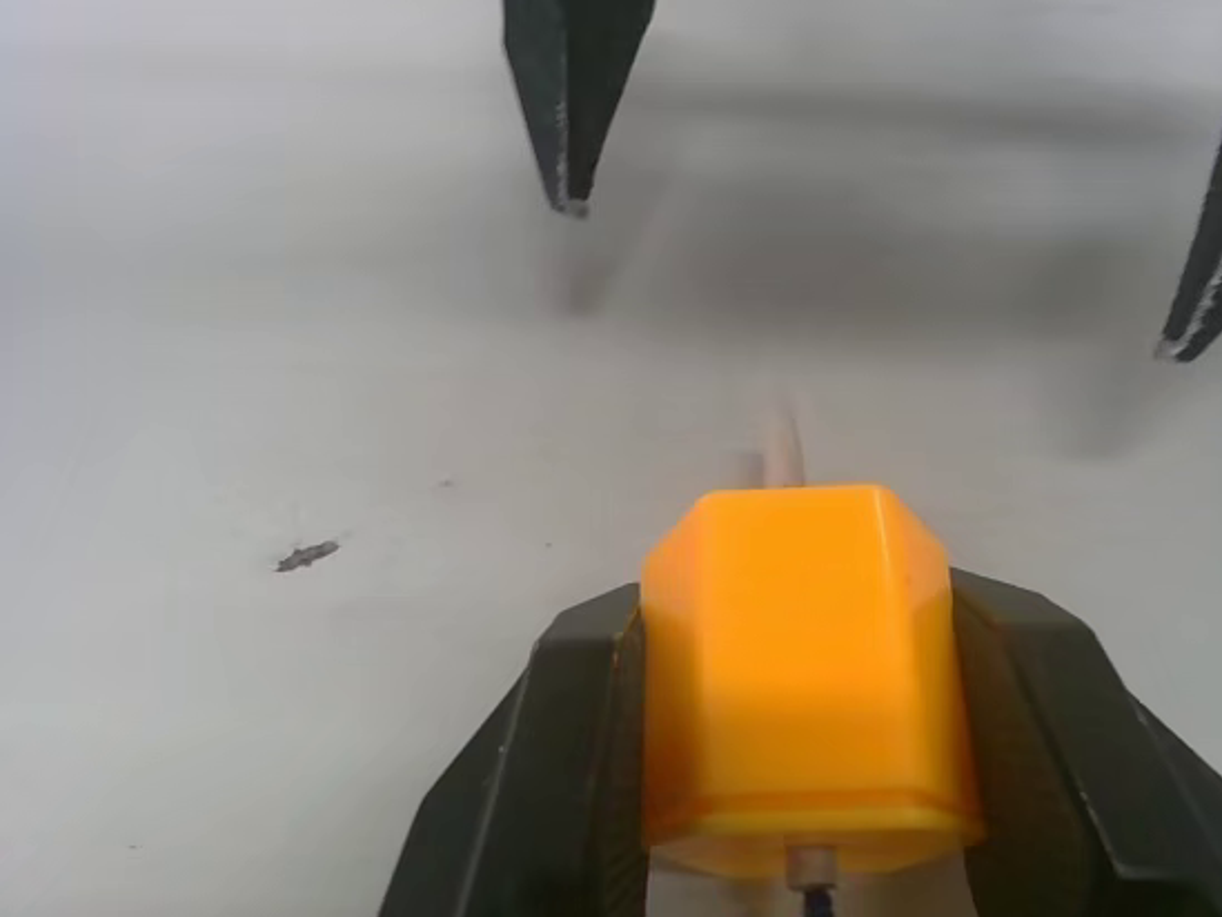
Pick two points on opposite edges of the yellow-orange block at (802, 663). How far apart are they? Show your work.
Physical span ≈ 3.3 cm
Edge pixels: (793, 488), (813, 843)
Span in pixels = √((813 - 793)² + (843 - 488)²) = 356 px
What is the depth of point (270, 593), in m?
0.11
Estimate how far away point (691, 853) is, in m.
0.08
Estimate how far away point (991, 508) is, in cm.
10.7
